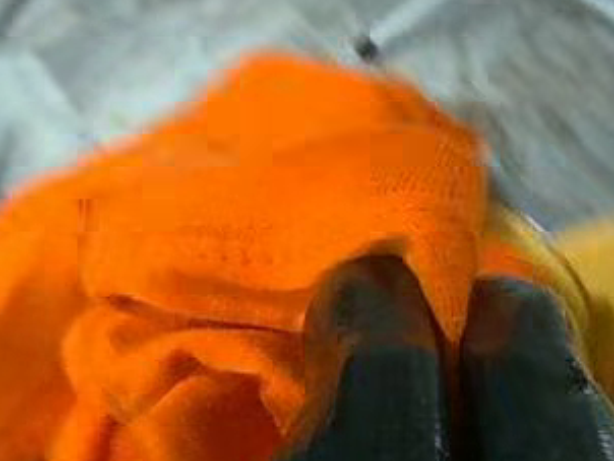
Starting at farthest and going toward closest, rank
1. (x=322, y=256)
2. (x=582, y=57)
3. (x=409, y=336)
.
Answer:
(x=582, y=57) → (x=322, y=256) → (x=409, y=336)

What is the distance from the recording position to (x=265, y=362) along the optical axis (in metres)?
0.10

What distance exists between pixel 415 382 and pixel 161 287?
0.228 ft

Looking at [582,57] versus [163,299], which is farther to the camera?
[582,57]

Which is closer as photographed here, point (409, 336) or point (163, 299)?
point (409, 336)

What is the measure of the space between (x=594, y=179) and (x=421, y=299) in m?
0.92

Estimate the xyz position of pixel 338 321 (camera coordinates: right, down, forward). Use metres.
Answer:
(0.003, 0.009, 0.078)

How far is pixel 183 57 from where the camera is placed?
1305mm

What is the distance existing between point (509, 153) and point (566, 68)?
0.496ft

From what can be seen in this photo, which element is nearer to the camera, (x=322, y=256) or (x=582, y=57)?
(x=322, y=256)

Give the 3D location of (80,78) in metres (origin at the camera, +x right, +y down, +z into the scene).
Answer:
(-0.358, -0.242, 1.351)

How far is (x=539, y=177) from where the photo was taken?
0.97 meters

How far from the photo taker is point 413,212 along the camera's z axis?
0.10m

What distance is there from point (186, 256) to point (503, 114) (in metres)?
0.96

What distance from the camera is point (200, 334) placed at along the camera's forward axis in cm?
11.7

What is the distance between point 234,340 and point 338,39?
3.782ft

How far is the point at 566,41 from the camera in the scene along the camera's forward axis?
1.08 m

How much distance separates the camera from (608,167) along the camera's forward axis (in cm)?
94.9

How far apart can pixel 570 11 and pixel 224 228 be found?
1095 mm

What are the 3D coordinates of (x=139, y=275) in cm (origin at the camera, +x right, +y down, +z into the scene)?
(-2.7, 0.7, 13.6)

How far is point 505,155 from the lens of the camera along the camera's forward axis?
3.295ft

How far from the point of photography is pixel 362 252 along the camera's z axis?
0.309ft

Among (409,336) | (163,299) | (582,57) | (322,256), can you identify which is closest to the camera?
(409,336)
